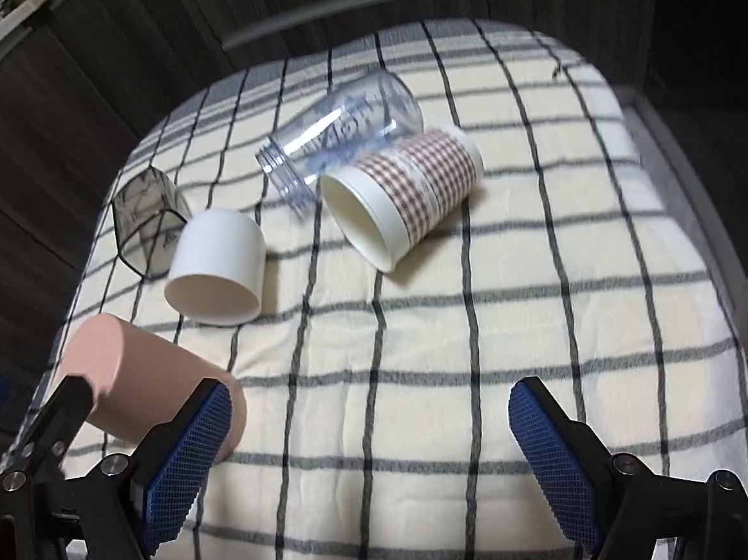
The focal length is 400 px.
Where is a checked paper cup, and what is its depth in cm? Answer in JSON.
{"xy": [394, 195], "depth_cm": 22.2}
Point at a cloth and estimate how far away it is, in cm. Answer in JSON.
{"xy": [376, 523], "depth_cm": 18.8}
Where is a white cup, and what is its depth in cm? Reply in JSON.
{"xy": [215, 282], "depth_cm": 23.3}
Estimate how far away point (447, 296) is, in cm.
24.6
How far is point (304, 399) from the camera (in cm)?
23.5
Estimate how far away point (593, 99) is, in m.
0.295
